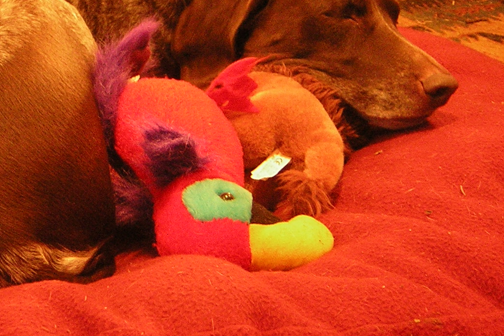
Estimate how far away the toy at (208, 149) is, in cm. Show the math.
Opposite edges: (103, 48), (285, 270)
Physical size ≈ 24.1 cm
Apparent size = √((285 - 103)² + (270 - 48)²) = 287 px
Focal length ≈ 1300 px
Distance from the camera = focal length × physical size / apparent size = 1300 × 24.1 / 287 = 109.2 cm
